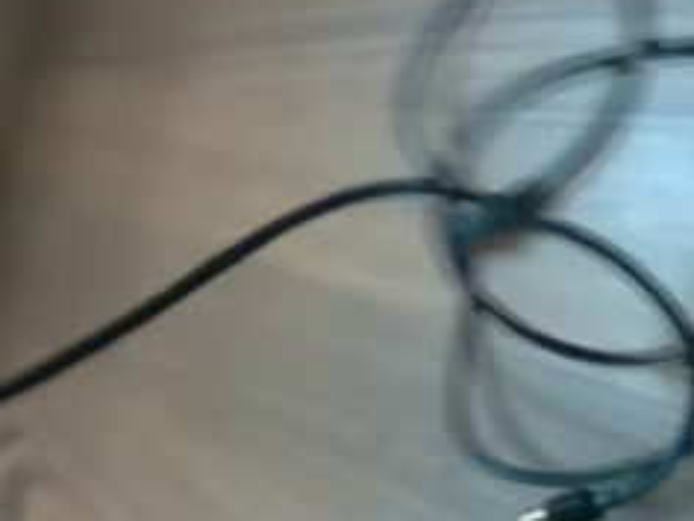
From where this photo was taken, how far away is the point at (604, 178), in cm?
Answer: about 39.2 cm
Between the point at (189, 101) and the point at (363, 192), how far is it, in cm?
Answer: about 21.6 cm
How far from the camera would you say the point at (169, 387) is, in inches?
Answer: about 25.6 in
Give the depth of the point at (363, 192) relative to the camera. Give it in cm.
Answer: about 52.2 cm
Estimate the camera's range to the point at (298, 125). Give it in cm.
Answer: about 58.2 cm
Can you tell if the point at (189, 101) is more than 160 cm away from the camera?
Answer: no
